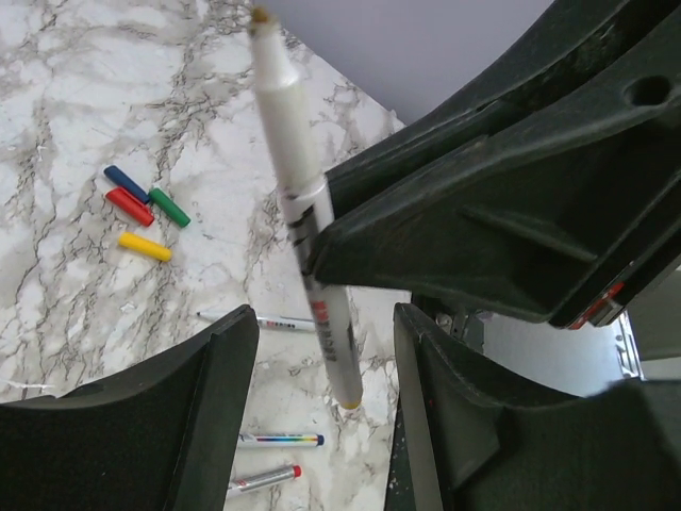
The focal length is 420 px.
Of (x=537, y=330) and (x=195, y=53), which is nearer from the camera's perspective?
(x=195, y=53)

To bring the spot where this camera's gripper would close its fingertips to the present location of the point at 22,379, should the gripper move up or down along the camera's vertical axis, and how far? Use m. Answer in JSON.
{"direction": "down", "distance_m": 0.058}

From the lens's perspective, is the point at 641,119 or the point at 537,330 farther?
the point at 537,330

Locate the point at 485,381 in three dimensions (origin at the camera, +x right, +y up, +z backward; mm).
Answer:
(27, -23, -79)

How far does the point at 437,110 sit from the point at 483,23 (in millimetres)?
611

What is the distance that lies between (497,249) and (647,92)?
0.048 m

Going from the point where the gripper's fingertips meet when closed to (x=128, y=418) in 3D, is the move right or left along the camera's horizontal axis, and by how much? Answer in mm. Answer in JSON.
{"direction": "left", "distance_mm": 24}

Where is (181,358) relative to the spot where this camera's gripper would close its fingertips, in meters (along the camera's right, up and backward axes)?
(-0.029, -0.003, 0.056)

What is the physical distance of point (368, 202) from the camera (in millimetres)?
88

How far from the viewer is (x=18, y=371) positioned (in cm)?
26.8

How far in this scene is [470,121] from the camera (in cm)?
9.8

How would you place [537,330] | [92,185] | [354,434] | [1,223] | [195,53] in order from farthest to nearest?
[537,330] > [195,53] > [354,434] > [92,185] > [1,223]

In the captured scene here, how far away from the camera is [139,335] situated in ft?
1.049

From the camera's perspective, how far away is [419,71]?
0.671 m

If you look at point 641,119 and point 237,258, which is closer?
point 641,119

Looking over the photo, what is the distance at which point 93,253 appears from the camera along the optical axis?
326 mm

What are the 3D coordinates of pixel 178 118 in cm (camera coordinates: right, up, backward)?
(-17.3, 14.8, -43.2)

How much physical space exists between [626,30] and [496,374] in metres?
0.089

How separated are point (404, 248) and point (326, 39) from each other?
2.164ft

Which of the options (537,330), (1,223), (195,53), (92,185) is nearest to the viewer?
(1,223)

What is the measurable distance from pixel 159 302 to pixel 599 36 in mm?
332

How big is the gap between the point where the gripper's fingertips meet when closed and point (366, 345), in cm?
30.7

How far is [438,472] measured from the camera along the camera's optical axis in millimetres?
85

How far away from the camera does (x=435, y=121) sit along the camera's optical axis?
0.324 ft

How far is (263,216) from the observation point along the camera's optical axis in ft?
1.446

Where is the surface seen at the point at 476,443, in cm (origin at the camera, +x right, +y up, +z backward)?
(2.0, -2.7, -6.2)

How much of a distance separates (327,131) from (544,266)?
491 mm
